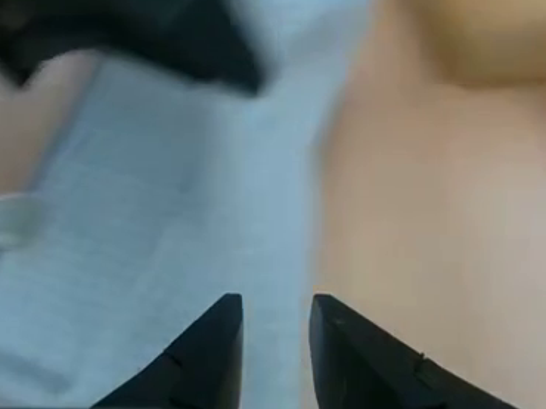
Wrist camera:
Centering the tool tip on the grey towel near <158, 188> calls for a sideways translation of 4.5 centimetres left.
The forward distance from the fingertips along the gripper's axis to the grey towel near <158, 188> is 11.4 centimetres.
